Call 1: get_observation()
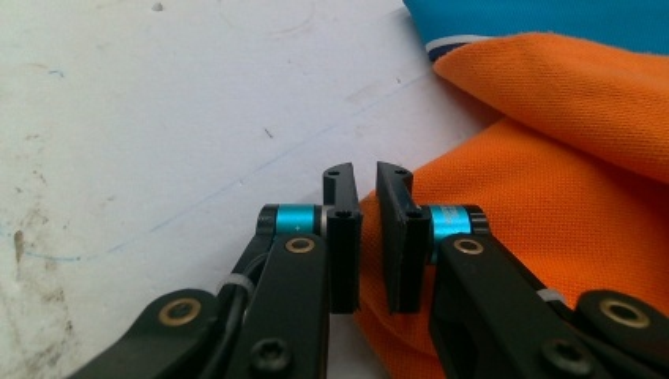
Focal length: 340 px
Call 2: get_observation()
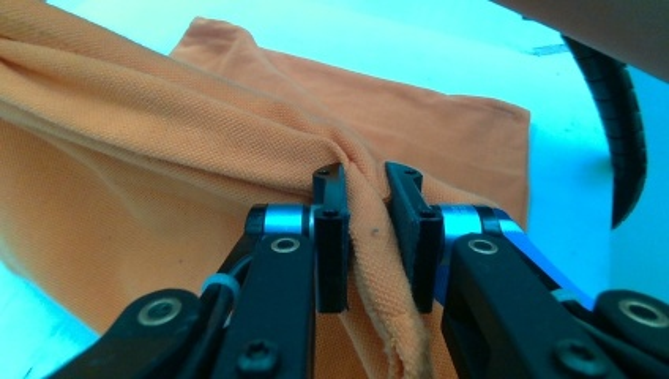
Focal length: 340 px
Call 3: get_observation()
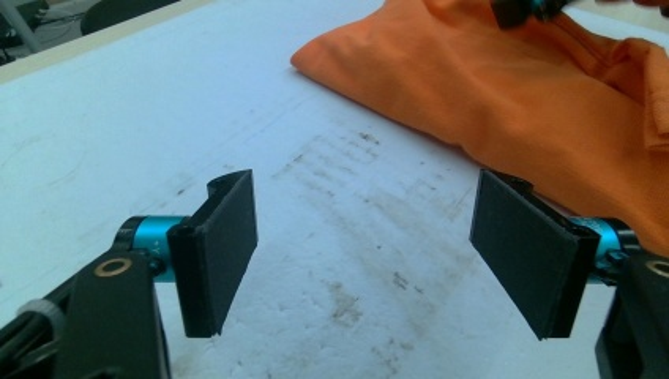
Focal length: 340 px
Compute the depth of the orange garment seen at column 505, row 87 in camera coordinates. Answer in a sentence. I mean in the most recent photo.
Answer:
Its depth is about 22.3 centimetres.
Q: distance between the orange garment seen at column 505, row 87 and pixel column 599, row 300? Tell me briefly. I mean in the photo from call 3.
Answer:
About 13.5 centimetres.
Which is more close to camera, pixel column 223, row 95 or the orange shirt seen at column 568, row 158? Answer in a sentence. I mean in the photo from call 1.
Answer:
That's the orange shirt seen at column 568, row 158.
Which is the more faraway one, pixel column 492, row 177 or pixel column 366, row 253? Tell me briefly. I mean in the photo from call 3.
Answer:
pixel column 366, row 253
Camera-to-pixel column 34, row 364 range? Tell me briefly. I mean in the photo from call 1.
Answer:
Depth: 8.7 centimetres.
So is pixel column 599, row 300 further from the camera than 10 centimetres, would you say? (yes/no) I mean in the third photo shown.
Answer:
yes
